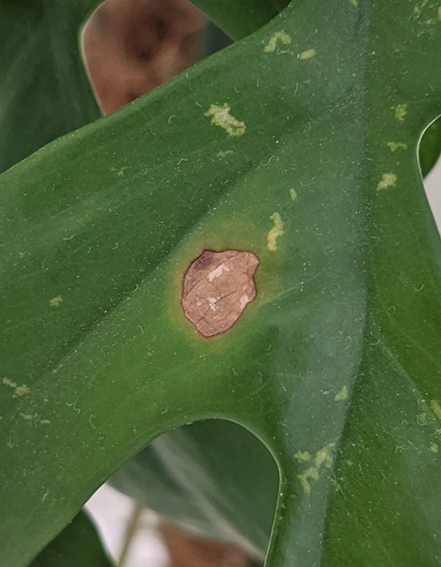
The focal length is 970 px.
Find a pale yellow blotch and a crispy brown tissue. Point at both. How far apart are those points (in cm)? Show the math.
Pale yellow blotch: at (317, 467), depth ≈ 16.3 cm
Crispy brown tissue: at (218, 289), depth ≈ 16.8 cm
Offset in the image plane ≈ 3.4 cm
Depth offset = 16.8 − 16.3 = 0.5 cm
Straight-line distance = √(offset in the image plane² + depth offset²) = √(3.4² + 0.5²) = 3.4 cm
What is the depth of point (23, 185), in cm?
16.1
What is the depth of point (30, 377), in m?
0.165
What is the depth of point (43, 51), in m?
0.215
